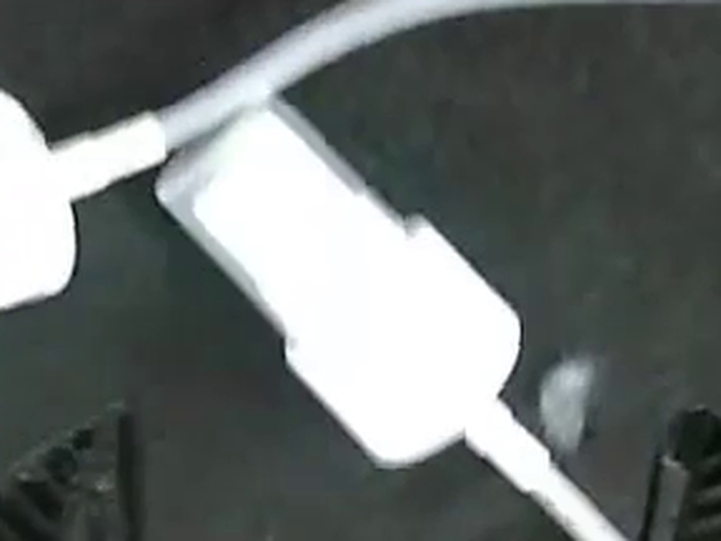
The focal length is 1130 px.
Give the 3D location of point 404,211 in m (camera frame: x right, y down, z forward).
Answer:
(0.005, -0.007, 0.141)

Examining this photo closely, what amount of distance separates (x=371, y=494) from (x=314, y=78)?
61mm

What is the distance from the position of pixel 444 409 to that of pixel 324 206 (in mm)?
29

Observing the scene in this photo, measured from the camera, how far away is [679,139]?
5.49 inches

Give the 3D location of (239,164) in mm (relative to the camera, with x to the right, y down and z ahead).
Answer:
(-14, -12, 132)

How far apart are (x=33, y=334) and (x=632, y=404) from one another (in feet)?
0.262

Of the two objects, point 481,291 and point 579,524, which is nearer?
point 481,291

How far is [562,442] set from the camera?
0.158m

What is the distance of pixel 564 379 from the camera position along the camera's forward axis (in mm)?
154

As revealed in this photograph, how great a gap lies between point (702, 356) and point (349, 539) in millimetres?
54

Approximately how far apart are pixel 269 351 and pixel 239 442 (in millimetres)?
15

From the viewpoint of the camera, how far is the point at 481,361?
13.7 centimetres

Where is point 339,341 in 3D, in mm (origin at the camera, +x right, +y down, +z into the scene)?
(-3, 9, 137)

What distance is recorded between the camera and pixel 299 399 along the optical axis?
0.501 feet

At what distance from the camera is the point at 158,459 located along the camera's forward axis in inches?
6.14

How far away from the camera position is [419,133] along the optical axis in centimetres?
13.7

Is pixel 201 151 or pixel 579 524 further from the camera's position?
pixel 579 524

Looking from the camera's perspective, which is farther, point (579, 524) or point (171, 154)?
point (579, 524)

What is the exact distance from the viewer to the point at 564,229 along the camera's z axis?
5.66 inches

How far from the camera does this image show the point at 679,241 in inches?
5.73

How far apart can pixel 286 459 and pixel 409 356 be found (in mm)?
30
